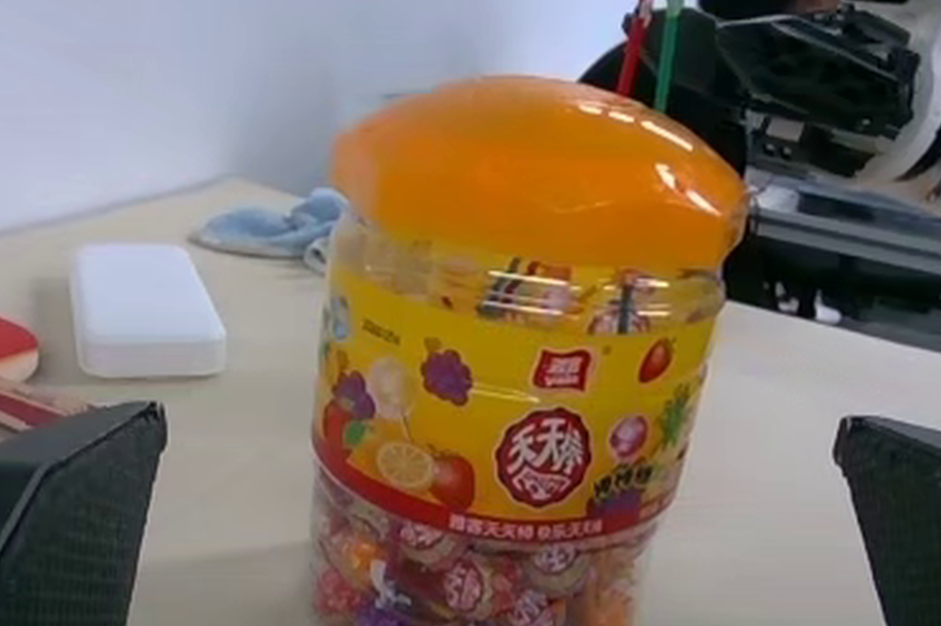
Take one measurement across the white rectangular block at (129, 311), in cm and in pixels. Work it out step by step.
Actual span ≈ 8.1 cm
Endpoints: (72, 311), (216, 311)
Span in the image = 216 − 72 = 144 px
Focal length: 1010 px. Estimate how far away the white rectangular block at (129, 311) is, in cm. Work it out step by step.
Distance = focal length × actual span / span in the image = 1010 × 8.1 / 144 = 56.8 cm
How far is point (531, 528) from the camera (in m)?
0.323
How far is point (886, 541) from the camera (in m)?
0.094
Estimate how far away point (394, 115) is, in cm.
31.3
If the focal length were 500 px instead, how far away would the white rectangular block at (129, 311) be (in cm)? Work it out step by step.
Distance = focal length × actual span / span in the image = 500 × 8.1 / 144 = 28.1 cm
